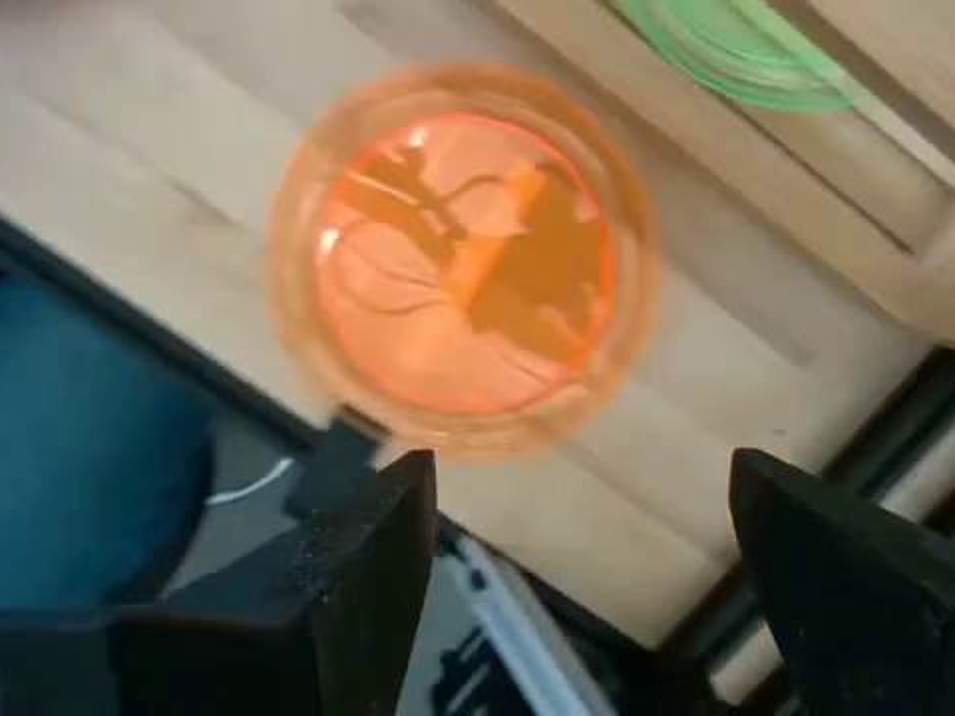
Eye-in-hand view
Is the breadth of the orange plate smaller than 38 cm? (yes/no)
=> Yes.
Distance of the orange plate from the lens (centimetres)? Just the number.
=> 24.9
